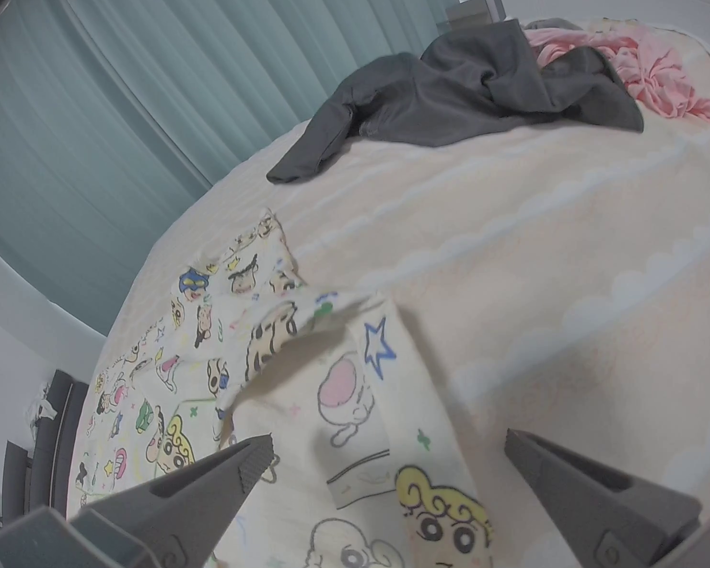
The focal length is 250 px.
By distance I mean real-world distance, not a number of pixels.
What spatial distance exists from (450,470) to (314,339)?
0.091 metres

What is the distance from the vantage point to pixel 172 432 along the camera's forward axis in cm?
13.7

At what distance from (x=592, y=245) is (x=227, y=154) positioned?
1509 mm

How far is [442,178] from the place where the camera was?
19.5 cm

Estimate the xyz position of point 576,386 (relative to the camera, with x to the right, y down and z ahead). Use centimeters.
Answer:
(8.5, 3.8, 6.8)

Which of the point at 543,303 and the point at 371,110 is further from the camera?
the point at 371,110

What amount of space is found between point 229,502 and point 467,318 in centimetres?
12.0

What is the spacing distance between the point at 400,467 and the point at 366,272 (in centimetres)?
11.6

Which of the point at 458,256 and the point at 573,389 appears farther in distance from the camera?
the point at 458,256

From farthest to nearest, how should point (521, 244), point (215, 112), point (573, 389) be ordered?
point (215, 112), point (521, 244), point (573, 389)

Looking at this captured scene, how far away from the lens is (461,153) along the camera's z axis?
211 mm

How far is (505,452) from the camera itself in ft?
0.224

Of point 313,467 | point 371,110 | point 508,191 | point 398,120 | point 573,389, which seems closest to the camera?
point 573,389

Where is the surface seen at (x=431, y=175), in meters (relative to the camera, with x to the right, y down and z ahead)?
(0.065, -0.096, 0.205)

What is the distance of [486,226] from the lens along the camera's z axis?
14.1 cm

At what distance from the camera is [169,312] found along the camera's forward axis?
31.2 cm

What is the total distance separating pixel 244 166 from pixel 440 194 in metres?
0.962

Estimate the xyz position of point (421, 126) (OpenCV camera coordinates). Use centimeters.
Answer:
(6.9, -17.7, 24.9)

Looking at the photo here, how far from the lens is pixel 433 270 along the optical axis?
139 millimetres

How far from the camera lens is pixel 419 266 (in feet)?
0.478

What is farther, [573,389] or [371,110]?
[371,110]

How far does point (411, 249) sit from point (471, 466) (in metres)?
0.125

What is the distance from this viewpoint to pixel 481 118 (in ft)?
0.685
